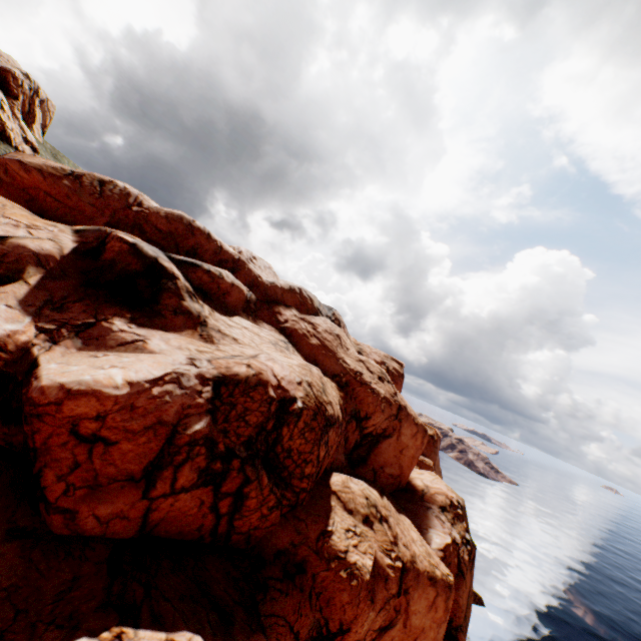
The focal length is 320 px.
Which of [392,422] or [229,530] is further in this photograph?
[392,422]

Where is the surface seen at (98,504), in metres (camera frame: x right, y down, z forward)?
(-8.88, 7.36, 12.84)

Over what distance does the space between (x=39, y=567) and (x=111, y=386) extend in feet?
20.4

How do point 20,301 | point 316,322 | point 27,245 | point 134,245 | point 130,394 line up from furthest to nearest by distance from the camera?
point 316,322 → point 134,245 → point 27,245 → point 20,301 → point 130,394

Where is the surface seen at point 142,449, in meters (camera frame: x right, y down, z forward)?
(-7.62, 5.52, 13.74)

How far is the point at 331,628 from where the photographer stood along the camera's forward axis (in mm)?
16562

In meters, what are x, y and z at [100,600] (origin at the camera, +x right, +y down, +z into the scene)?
(-7.37, 9.38, 10.74)

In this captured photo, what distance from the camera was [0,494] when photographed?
39.9ft

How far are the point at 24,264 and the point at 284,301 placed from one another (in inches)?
800

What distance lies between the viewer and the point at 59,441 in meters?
12.5

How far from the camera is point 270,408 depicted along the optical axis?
17.2 m

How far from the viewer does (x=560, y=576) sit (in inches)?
2618

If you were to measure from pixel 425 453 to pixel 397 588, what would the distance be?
37.1 m

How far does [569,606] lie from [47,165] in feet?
311

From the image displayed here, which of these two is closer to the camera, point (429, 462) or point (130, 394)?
point (130, 394)

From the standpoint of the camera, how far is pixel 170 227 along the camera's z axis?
27.0 metres

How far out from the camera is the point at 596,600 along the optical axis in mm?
62219

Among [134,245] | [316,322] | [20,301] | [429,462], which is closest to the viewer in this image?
[20,301]

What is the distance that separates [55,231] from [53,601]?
65.4 ft

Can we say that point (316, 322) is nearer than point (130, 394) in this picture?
No

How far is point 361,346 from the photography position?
4219 cm

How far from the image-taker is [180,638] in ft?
33.8

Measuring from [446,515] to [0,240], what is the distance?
4299 cm
